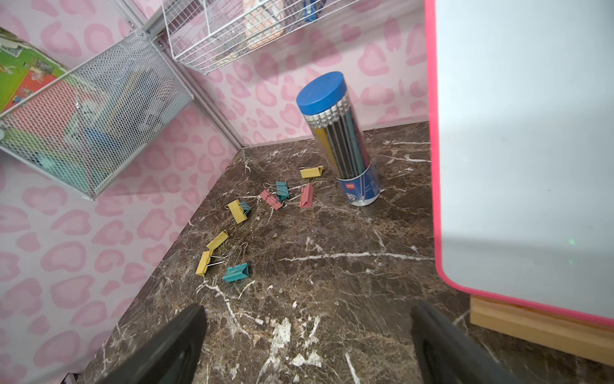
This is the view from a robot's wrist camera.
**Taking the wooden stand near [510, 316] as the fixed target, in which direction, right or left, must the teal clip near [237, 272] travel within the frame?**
right

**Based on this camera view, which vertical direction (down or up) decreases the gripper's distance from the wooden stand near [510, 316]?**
down

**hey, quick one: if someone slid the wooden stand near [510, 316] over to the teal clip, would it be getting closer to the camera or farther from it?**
farther

